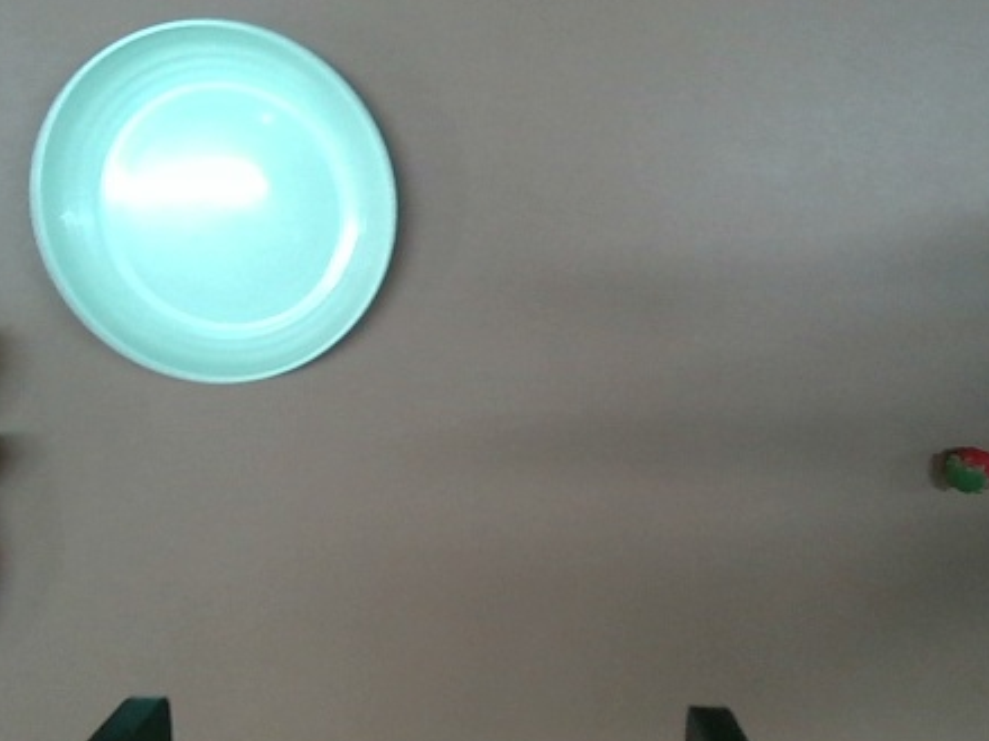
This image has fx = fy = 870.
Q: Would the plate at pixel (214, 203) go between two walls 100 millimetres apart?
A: no
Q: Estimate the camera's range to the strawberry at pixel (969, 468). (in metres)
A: ~0.580 metres
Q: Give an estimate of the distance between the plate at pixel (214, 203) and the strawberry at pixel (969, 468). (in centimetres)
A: ~51.3 centimetres
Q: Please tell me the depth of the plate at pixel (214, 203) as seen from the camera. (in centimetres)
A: ~50.5 centimetres
